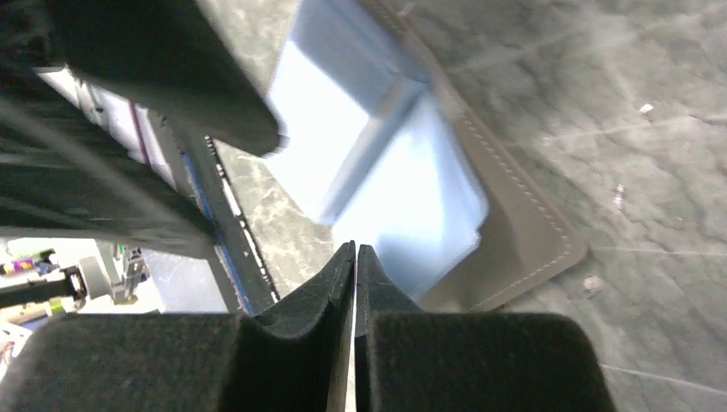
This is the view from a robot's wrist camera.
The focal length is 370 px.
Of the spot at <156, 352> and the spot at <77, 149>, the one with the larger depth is the spot at <77, 149>.
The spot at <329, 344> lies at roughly 0.069 metres from the camera.
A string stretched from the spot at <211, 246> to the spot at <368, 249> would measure 0.058 metres.
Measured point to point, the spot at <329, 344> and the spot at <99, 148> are 0.059 metres apart.
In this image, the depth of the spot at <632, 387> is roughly 0.115 metres.
